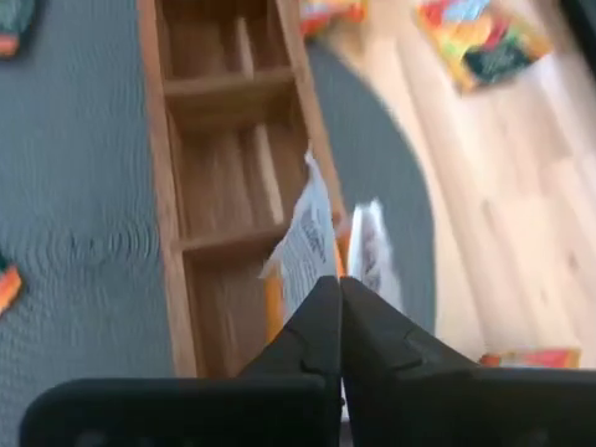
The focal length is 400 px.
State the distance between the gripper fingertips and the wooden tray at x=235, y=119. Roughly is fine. 14 centimeters.
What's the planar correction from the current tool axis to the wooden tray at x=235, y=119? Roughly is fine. Left 4 centimeters, up 3 centimeters.
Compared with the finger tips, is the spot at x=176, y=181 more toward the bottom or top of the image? Top.
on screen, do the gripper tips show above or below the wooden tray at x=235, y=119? Below.
